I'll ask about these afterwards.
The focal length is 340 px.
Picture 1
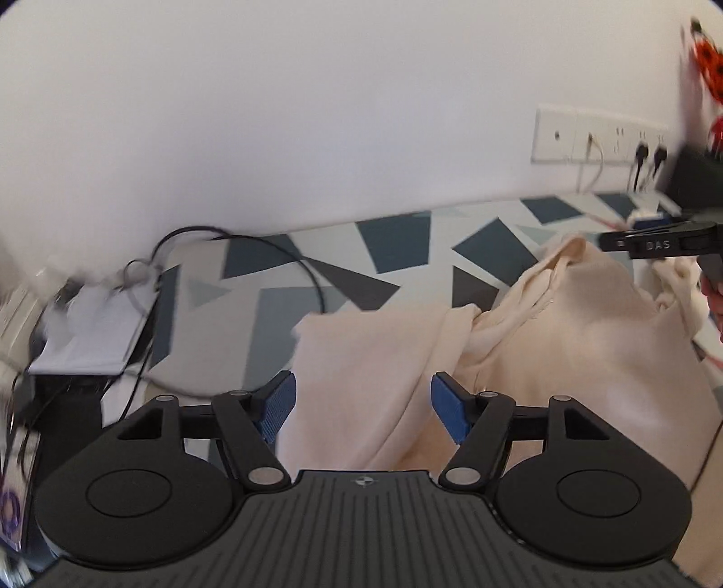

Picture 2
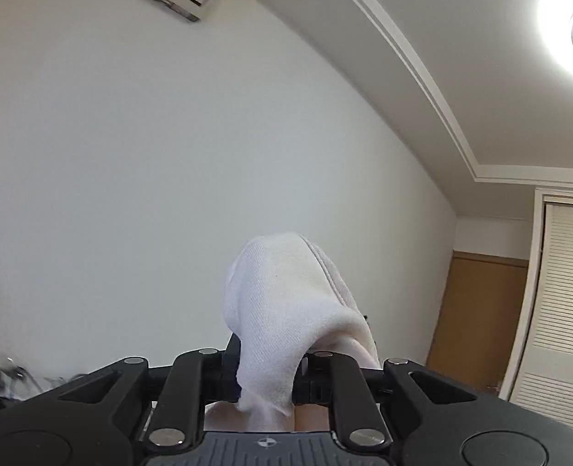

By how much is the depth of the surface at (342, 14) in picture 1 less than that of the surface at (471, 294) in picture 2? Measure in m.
2.267m
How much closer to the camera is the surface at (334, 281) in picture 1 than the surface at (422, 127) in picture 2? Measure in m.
1.545m
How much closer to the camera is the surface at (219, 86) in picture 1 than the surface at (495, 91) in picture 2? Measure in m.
1.157m
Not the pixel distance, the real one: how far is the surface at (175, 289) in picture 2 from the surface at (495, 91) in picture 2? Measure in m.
1.801m
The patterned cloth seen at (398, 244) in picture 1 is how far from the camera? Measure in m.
0.406m
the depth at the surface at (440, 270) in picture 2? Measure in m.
2.677m
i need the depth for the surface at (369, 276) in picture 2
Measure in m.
1.953m
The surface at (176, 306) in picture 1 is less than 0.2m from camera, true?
no
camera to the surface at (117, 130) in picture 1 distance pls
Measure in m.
0.294m
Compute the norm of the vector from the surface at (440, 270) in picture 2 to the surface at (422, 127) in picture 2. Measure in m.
1.303m
